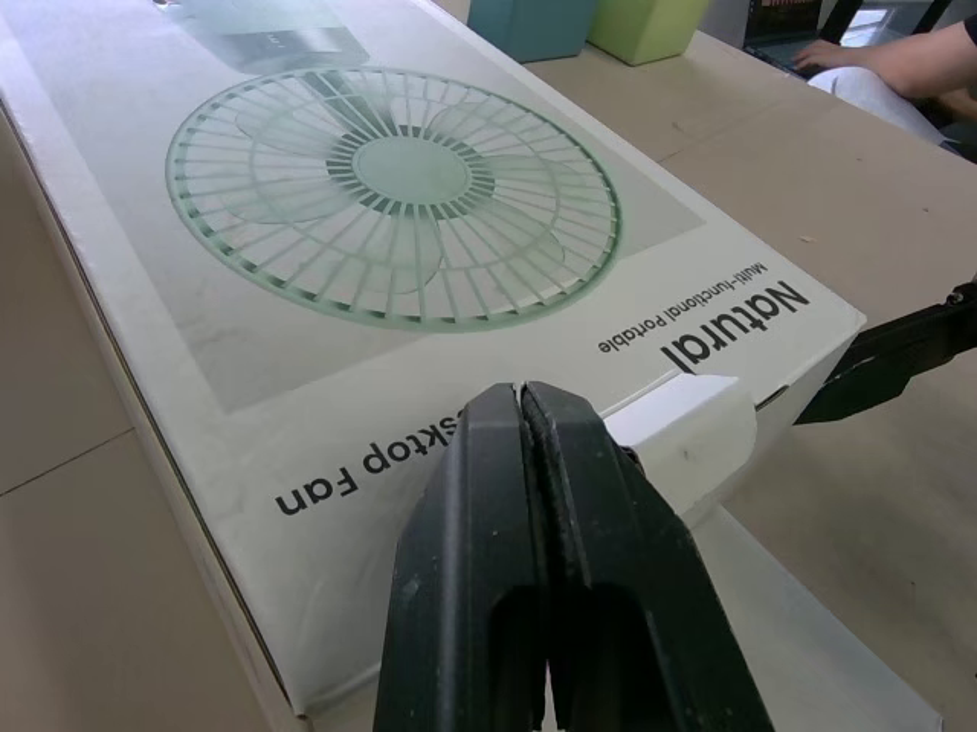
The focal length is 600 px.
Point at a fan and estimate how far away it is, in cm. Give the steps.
Pixel: (382, 197)
Endpoints: (167, 170), (619, 226)
Apparent size = √((619 − 167)² + (226 − 170)²) = 455 px
Physical size ≈ 11.2 cm
Distance from the camera = focal length × physical size / apparent size = 600 × 11.2 / 455 = 14.8 cm
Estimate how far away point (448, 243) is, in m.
0.14
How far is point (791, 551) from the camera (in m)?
0.20
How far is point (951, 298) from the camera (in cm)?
18.9
